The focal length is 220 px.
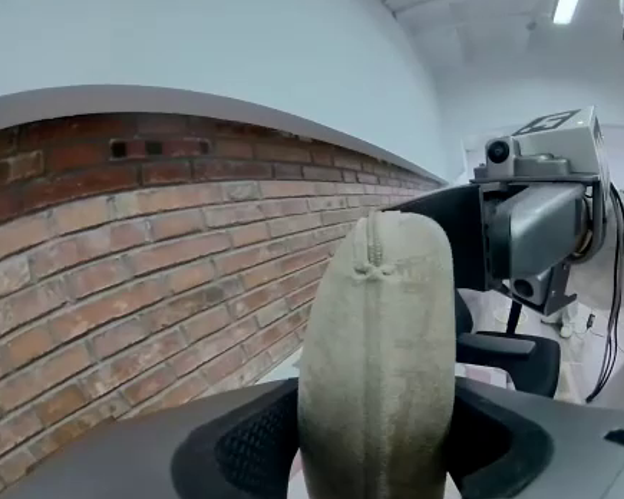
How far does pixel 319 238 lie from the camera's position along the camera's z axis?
0.80 meters

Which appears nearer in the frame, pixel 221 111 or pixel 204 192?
pixel 221 111

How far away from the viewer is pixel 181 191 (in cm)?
47.1

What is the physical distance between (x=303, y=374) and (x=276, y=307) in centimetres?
57.2

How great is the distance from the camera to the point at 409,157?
119.5cm

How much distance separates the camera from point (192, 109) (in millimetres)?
416

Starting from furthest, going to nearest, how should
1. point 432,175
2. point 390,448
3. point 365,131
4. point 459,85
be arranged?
1. point 459,85
2. point 432,175
3. point 365,131
4. point 390,448

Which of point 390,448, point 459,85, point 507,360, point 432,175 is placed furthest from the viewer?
point 459,85

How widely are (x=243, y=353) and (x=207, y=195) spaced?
1.331 feet

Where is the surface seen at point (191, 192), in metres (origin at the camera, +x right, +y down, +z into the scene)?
(-0.278, -0.132, 0.487)

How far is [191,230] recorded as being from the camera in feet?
1.59

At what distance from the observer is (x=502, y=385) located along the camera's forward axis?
11.90 inches

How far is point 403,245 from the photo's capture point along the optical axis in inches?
3.35

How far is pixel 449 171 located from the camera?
7.736ft

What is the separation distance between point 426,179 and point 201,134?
220.3 cm

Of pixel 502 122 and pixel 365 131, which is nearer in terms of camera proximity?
pixel 365 131

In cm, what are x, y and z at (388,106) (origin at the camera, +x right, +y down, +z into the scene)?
(35.9, -75.7, 99.1)

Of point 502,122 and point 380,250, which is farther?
point 502,122

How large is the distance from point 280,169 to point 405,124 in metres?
0.97

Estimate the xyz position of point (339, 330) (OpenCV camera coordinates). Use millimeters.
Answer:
(10, 33, 84)

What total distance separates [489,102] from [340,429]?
3401mm

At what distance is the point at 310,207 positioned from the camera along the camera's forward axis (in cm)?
77.1

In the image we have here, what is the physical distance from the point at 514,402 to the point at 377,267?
0.250ft
